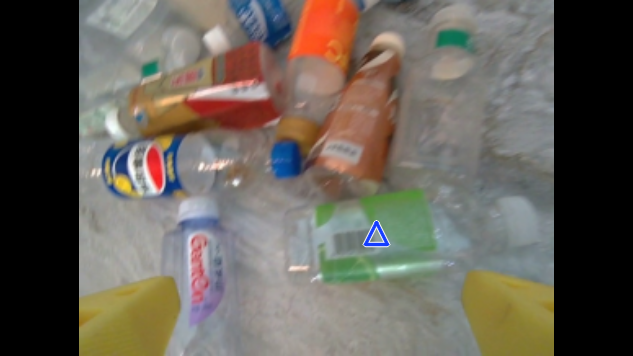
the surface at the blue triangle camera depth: 18 cm
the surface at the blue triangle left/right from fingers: Right by 4 cm
